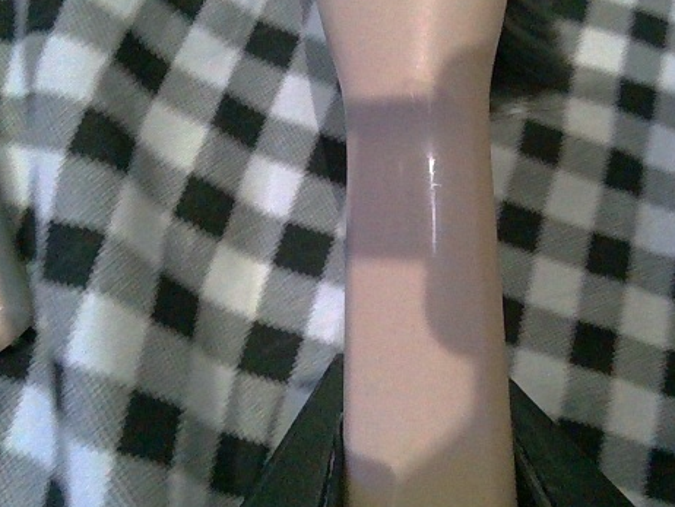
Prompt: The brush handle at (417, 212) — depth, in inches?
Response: 3.3

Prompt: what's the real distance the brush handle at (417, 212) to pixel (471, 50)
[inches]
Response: 1.2

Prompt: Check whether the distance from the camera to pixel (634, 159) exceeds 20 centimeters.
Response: No.

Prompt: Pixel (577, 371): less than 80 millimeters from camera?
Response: No.

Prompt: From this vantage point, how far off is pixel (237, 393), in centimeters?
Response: 9.9

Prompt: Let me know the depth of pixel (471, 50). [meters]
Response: 0.094

